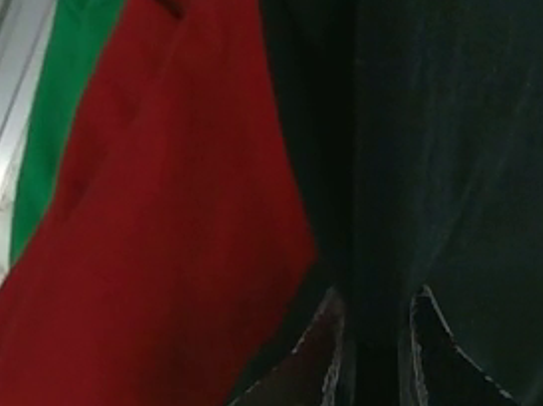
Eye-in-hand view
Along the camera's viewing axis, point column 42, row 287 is 29.6 centimeters out.
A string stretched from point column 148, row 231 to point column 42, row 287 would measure 4.4 centimeters.
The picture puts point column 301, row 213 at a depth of 28.5 centimeters.
